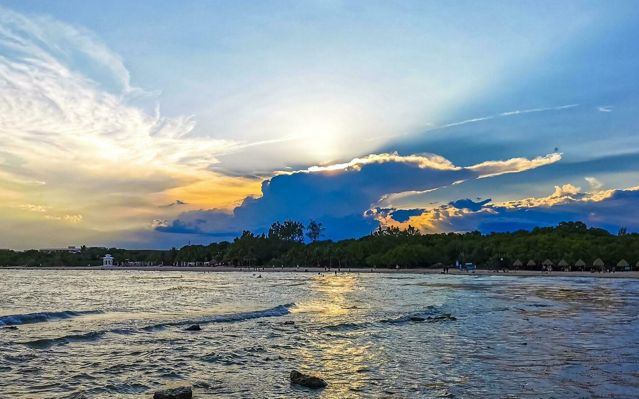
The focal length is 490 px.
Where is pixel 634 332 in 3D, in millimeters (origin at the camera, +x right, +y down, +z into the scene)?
(13811, 5836, 22208)

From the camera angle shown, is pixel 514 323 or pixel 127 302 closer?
pixel 514 323

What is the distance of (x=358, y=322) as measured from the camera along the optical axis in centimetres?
2748

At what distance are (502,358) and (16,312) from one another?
3049 centimetres

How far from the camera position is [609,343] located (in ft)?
63.5

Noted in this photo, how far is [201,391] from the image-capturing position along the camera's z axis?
12635mm

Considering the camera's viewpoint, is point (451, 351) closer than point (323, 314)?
Yes

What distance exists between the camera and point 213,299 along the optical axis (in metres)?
46.2

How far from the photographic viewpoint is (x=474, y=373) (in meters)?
14.5

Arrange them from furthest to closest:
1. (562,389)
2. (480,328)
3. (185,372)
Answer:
(480,328), (185,372), (562,389)

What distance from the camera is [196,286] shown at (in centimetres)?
7366

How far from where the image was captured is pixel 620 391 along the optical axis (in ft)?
40.0

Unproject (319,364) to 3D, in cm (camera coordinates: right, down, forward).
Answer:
(-1, 535, 1611)

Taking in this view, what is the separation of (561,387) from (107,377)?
12.1 meters

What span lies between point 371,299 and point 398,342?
84.0ft

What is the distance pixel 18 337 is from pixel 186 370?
11.0 meters

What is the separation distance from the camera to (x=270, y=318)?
30022mm

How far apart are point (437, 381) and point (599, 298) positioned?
37354 millimetres

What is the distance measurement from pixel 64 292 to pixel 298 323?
132 ft

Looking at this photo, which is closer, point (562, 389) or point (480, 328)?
point (562, 389)

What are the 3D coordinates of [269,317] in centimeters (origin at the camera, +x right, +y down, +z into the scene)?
(-313, 734, 3065)

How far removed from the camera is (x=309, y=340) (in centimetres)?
2148

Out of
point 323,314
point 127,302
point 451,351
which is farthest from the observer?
point 127,302
